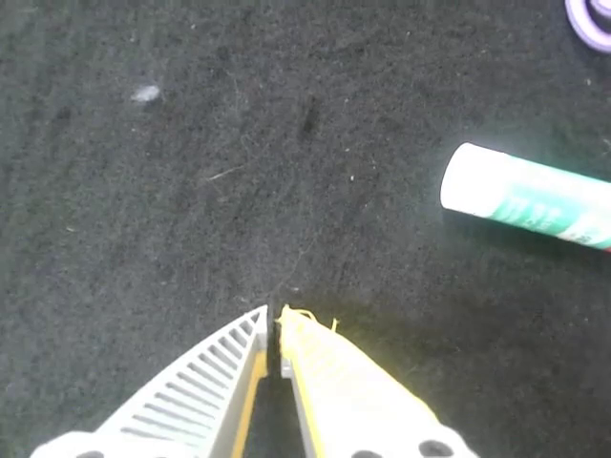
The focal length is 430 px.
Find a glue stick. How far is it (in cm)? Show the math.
Pixel: (530, 204)
Edge pixels: (522, 228), (539, 164)
Apparent size = √((539 - 522)² + (228 - 164)²) = 66 px
Physical size ≈ 2.1 cm
Distance from the camera = focal length · physical size / apparent size = 430 · 2.1 / 66 = 13.7 cm
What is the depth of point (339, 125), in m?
0.16
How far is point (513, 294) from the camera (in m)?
0.15
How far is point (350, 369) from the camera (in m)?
0.10
